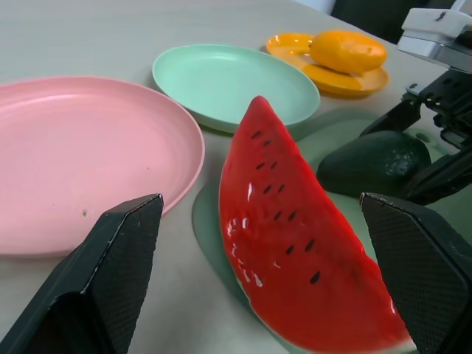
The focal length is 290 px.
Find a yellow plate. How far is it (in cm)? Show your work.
Position in the image: (290, 47)
Edges: (268, 40), (377, 91)
Span in the image = √((377 - 268)² + (91 - 40)²) = 120 px
Real span ≈ 18.3 cm
Depth = focal length · real span / span in the image = 290 · 18.3 / 120 = 44.2 cm
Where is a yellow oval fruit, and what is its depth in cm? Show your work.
Position in the image: (348, 51)
Edges: (312, 43), (384, 61)
Span in the image = √((384 - 312)² + (61 - 43)²) = 74 px
Real span ≈ 10.6 cm
Depth = focal length · real span / span in the image = 290 · 10.6 / 74 = 41.5 cm
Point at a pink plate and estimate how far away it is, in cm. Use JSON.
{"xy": [91, 144], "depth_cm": 23.7}
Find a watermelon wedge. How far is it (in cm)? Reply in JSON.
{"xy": [308, 278], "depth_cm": 12.6}
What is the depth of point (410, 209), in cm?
7.8
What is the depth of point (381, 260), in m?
0.090
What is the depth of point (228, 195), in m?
0.186
